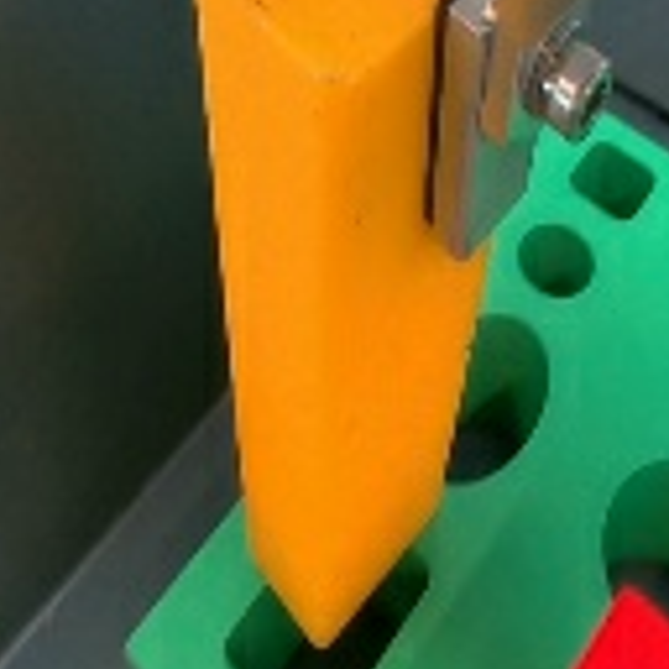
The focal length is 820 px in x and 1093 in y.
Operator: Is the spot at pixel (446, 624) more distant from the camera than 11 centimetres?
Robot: Yes
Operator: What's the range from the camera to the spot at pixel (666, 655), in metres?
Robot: 0.167 metres.
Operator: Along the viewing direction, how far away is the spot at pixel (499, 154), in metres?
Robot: About 0.130 metres from the camera.
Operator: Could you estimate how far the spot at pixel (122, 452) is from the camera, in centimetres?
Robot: Roughly 29.6 centimetres.
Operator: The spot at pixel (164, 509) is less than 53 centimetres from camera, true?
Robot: Yes
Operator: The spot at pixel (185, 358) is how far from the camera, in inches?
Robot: Its depth is about 12.1 inches.
